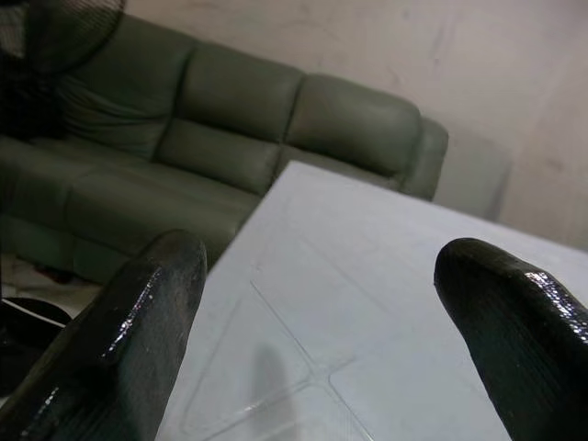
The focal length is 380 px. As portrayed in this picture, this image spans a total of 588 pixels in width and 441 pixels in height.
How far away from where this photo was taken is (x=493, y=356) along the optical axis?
0.08 m

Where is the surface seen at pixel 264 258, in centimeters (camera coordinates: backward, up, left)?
(-36.0, -3.8, 3.3)

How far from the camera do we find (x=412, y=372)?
0.864 ft

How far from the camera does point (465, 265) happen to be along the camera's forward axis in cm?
8.9

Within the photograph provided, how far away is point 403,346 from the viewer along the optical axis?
291mm

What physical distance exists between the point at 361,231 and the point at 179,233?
1.487 ft

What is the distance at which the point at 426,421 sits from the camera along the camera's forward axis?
0.734 ft

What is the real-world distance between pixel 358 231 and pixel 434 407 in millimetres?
308

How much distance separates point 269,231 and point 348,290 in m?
0.12

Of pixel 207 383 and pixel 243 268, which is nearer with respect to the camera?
pixel 207 383

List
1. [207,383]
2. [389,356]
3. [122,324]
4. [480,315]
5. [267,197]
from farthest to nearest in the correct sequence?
[267,197] > [389,356] > [207,383] > [480,315] > [122,324]

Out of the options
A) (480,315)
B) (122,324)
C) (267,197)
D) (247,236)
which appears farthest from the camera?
(267,197)

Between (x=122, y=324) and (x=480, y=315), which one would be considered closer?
(x=122, y=324)

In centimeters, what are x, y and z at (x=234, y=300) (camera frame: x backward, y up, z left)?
(-28.0, -6.1, 4.7)

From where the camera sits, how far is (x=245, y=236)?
39.6 cm

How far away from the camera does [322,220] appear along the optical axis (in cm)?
52.3

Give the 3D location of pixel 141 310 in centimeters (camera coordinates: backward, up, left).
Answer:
(-6.4, -1.6, 2.7)

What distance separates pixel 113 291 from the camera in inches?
2.66

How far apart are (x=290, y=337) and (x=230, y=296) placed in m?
0.06

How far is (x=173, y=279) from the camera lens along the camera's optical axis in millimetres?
76

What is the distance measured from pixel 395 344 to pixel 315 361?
0.08 metres

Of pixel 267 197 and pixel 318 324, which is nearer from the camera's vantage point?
pixel 318 324
